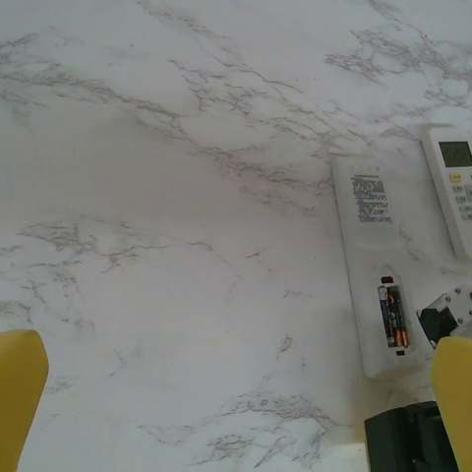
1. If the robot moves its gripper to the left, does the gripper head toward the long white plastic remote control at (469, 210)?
No
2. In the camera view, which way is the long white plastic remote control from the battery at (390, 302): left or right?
right
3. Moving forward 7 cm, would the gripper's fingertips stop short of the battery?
Yes
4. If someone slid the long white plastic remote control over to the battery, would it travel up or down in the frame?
down
